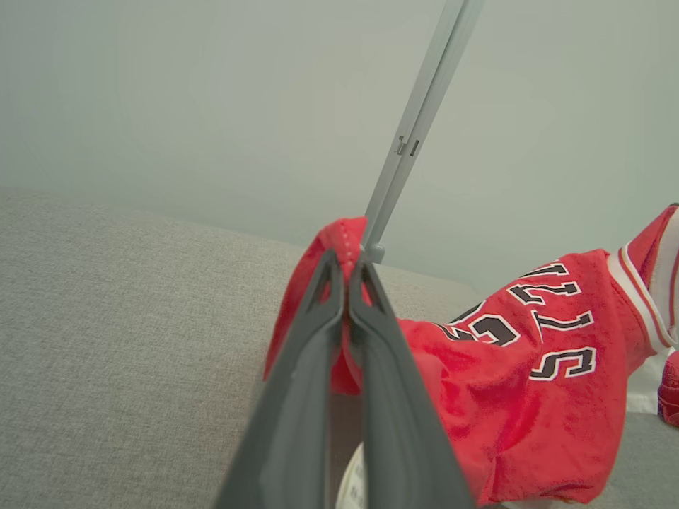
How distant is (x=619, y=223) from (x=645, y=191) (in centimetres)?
9.4

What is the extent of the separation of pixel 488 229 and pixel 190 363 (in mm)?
769

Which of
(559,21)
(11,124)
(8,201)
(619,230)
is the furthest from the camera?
(619,230)

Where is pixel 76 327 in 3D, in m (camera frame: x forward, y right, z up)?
(0.235, -0.183, -0.051)

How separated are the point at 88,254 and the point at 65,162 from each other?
0.45 metres

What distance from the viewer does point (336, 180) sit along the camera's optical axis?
70.4 cm

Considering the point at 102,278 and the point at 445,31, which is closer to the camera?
the point at 102,278

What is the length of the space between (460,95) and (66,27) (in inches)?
27.00

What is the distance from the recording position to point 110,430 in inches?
7.47

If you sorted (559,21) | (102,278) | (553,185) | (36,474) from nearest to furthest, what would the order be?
(36,474), (102,278), (559,21), (553,185)

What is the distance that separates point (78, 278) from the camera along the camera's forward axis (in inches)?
10.75

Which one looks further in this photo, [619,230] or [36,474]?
[619,230]

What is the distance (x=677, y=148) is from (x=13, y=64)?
4.495 ft

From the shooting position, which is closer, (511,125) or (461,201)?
(511,125)

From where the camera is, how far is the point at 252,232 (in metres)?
0.74

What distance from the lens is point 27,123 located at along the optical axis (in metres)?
0.57

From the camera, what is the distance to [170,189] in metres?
0.67

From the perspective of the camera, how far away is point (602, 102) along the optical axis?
2.321ft

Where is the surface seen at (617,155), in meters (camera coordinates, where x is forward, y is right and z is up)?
(0.780, 0.643, 0.230)

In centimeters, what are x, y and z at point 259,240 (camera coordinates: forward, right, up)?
(43.0, -10.0, 1.9)

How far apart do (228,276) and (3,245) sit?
7.46 inches

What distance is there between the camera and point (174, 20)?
52.3 cm

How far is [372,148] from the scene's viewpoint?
0.68 m
